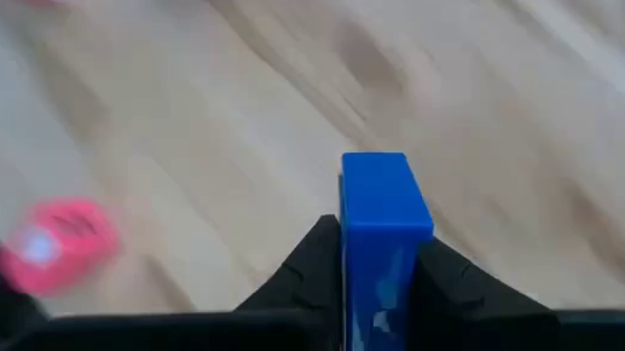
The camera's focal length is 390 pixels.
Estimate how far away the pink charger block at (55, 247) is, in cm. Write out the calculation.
Actual size: about 4.6 cm
Edge pixels: (30, 213), (79, 279)
Size in the image = sqrt((79 - 30)^2 + (279 - 213)^2) = 82 px
Distance = focal length * actual size / size in the image = 390 * 4.6 / 82 = 21.9 cm
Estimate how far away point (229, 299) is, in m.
0.206
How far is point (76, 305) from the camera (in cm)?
24.2
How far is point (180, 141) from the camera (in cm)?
20.8
